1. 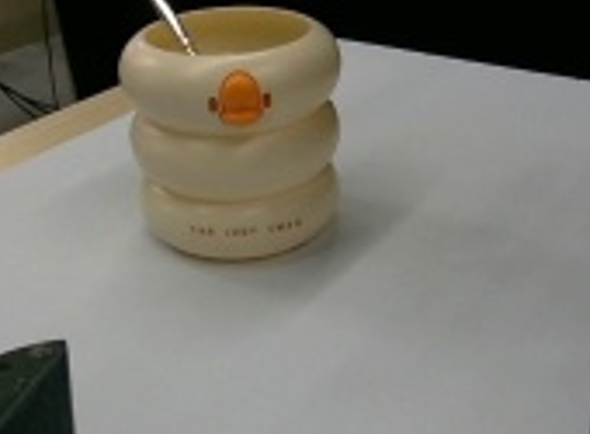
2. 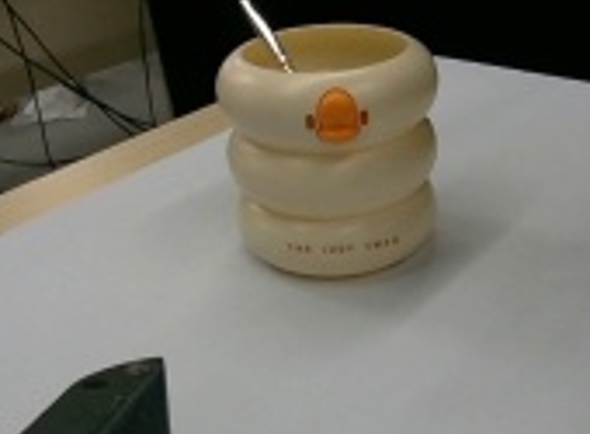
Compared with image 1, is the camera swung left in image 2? Yes.
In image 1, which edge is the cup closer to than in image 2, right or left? Left.
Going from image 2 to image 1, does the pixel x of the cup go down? Yes.
